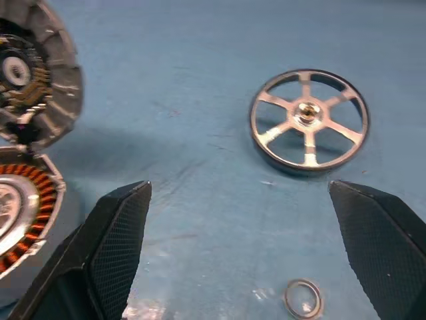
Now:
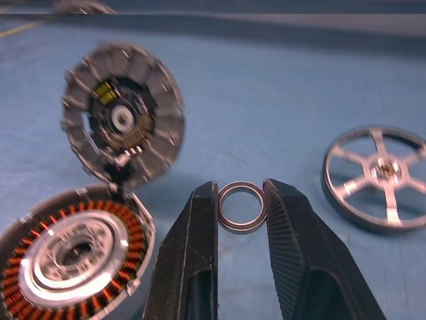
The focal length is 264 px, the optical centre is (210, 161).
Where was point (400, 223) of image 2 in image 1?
[317, 164]
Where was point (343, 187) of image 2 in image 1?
[266, 133]
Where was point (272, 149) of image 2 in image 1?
[205, 98]
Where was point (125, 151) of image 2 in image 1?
[27, 108]
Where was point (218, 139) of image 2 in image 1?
[150, 91]
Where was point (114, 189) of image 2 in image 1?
[23, 150]
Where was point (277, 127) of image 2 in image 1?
[212, 75]
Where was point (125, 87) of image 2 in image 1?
[10, 32]
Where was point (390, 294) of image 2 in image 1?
[300, 230]
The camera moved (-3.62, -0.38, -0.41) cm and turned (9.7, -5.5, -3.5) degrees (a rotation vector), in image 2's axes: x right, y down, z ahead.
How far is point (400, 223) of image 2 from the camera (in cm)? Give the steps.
Same point in image 1: (317, 164)
Lens distortion: small
With the camera's turn undone = (317, 164) rotated by (-9.7, 5.5, 3.5) degrees = (348, 218)
Shift in x = 348 - 400 = -52 px
Pixels from centre = 348 - 210 = 138 px
Depth = (focal length * move right - pixels from centre * move ahead) / shift = (264 * (-3.62) - 138 * (-0.41)) / (-52) = (-955.68 - (-56.58)) / (-52) = -899.1 / (-52) = 17.3 cm
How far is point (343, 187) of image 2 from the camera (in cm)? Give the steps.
Same point in image 1: (266, 133)
Lens distortion: small
With the camera's turn undone = (266, 133) rotated by (-9.7, 5.5, 3.5) degrees = (293, 182)
Shift in x = 293 - 343 = -50 px
Pixels from centre = 293 - 210 = 83 px
Depth = (focal length * move right - pixels from centre * move ahead) / shift = (264 * (-3.62) - 83 * (-0.41)) / (-50) = (-955.68 - (-34.03)) / (-50) = -921.65 / (-50) = 18.4 cm
